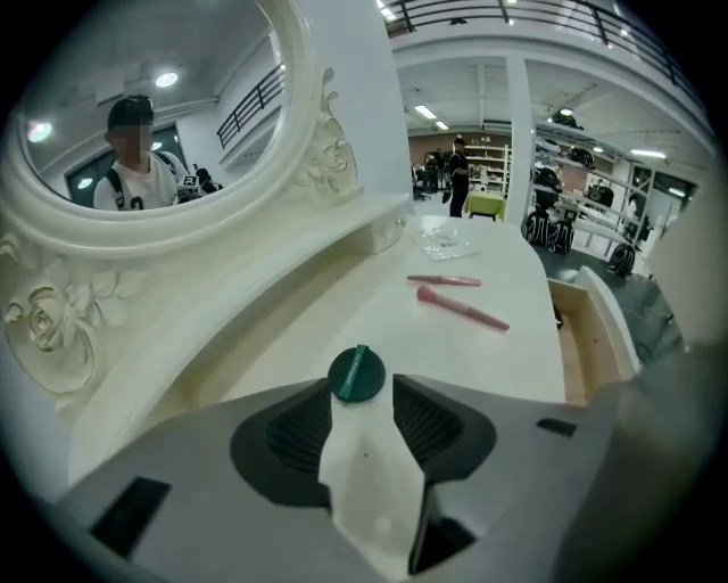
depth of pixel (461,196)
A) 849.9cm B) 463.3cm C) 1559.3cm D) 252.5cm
D
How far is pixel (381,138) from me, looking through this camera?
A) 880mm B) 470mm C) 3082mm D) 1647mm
B
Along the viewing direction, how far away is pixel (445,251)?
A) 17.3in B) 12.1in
B
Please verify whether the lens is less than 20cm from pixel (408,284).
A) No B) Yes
A
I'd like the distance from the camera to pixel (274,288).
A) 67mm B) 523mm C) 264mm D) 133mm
C
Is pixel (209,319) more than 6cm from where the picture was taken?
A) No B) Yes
B
